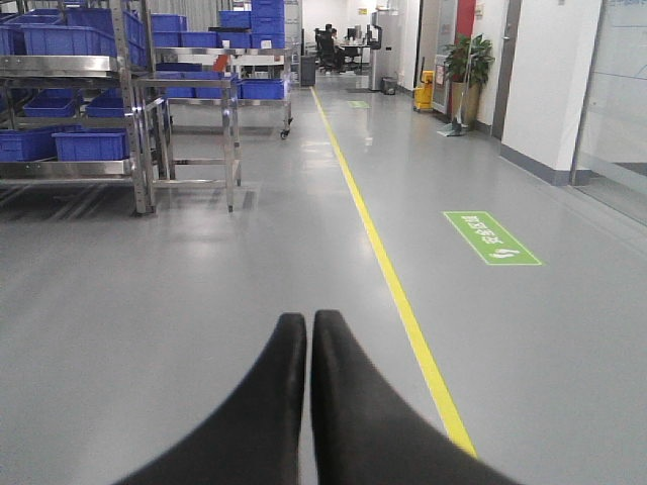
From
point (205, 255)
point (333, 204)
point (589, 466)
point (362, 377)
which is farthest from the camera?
point (333, 204)

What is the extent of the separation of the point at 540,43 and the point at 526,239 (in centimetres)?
189.4

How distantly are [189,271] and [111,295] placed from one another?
0.344m

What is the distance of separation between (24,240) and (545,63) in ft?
11.764

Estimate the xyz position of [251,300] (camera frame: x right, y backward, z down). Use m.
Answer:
(-0.244, -2.007, 0.323)

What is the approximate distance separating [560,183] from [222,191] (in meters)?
2.388

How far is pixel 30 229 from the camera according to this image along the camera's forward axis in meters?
2.686

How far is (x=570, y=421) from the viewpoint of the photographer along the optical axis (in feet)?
4.556

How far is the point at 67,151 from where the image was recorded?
8.724ft

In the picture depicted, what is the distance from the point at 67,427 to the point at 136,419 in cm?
17.9

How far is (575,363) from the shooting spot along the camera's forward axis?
1.642m

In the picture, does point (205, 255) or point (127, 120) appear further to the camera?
point (127, 120)

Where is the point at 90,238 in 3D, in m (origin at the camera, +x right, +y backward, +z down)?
(-1.139, -2.590, 0.097)

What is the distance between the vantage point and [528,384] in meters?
1.537

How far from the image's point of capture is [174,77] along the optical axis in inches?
115.11

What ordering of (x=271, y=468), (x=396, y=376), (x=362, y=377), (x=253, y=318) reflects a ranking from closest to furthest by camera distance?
(x=271, y=468) < (x=362, y=377) < (x=396, y=376) < (x=253, y=318)

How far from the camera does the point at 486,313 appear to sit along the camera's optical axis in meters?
1.930

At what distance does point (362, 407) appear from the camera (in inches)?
3.15

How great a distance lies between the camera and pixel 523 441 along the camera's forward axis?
1321 millimetres

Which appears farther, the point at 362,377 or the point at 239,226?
the point at 239,226

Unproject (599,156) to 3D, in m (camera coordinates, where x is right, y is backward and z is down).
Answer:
(1.871, -3.280, -0.417)

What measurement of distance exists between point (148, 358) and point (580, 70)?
321.2 cm

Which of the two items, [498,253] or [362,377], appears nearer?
[362,377]
